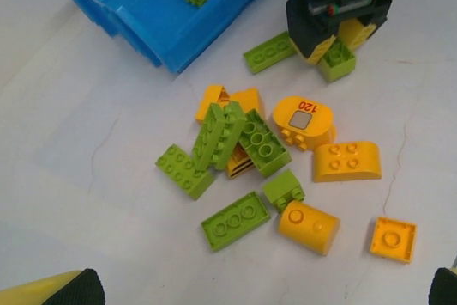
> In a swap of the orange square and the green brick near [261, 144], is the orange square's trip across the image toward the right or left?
Left
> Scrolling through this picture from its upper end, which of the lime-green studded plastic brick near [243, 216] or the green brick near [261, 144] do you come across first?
The green brick
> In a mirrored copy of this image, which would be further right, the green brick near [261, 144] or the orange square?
The green brick
